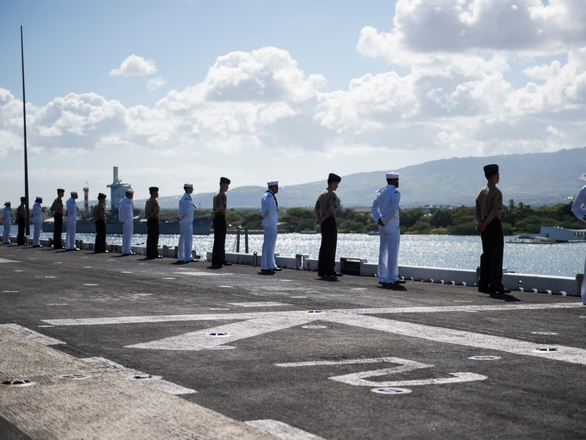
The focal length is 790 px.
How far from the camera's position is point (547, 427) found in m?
4.29

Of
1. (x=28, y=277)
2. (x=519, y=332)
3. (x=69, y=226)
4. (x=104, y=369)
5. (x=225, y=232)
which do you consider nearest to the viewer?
(x=104, y=369)

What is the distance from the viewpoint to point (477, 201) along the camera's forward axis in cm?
1380

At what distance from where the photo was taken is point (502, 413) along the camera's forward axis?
180 inches

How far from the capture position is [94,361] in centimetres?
615

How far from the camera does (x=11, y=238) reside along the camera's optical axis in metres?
41.7

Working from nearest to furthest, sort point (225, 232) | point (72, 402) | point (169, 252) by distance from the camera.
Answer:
point (72, 402) → point (225, 232) → point (169, 252)

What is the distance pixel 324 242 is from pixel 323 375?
11.9 m

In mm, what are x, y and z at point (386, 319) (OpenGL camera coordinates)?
(1086, -1149, -9119)

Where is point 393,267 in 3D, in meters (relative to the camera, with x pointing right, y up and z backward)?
(1.98, -0.93, -15.59)

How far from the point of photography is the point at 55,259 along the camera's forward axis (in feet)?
76.3

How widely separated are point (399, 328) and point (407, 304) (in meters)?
2.67

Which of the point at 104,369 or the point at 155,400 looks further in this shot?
the point at 104,369

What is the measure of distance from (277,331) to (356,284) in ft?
24.0

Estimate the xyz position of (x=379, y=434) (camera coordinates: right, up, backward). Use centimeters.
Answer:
(45, -112, -411)

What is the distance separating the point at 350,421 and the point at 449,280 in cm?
1150

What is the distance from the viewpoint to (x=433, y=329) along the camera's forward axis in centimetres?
821

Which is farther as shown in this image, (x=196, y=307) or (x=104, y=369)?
(x=196, y=307)

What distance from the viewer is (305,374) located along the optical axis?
5.68 m

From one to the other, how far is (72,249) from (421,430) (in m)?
29.4

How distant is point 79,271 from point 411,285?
7.42m

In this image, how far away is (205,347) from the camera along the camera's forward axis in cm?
692

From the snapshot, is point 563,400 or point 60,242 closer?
point 563,400
